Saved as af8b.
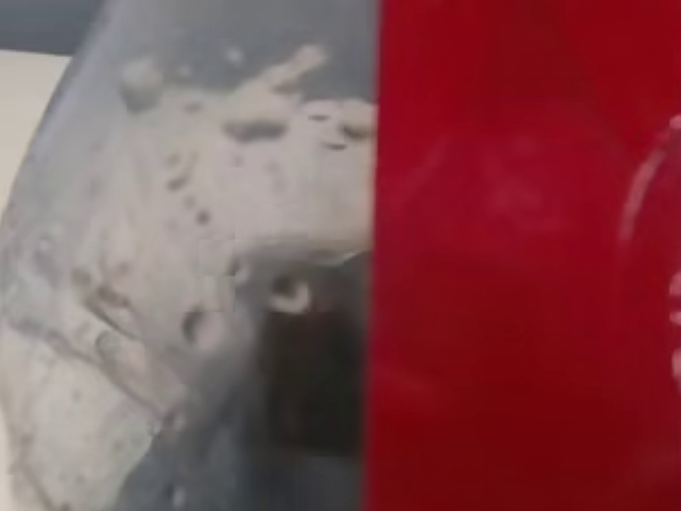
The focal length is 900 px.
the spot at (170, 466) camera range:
13.7 cm
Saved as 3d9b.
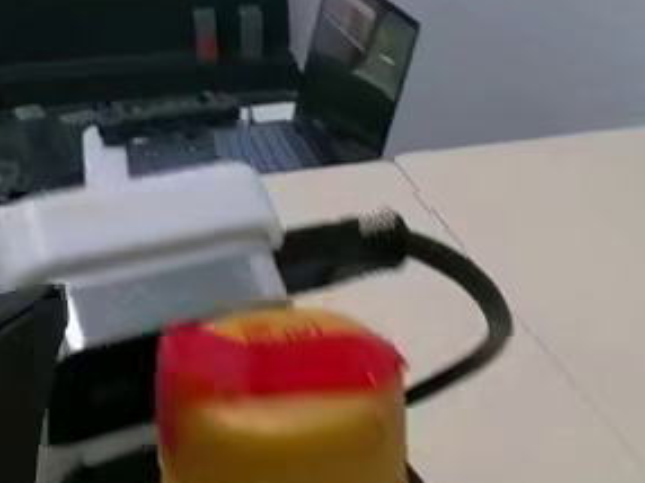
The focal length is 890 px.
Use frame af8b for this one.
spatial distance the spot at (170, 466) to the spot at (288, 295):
3.5 cm
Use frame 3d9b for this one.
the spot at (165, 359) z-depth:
10.3 cm
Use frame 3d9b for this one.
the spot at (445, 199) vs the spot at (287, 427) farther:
The spot at (445, 199)
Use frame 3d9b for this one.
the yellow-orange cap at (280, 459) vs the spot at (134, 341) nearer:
The yellow-orange cap at (280, 459)
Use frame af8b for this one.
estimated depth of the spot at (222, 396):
11.7 cm
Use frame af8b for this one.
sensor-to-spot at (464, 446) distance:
9.9 cm
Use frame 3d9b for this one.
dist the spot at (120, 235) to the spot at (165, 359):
3.6 cm
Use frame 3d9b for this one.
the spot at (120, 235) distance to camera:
13.3 cm
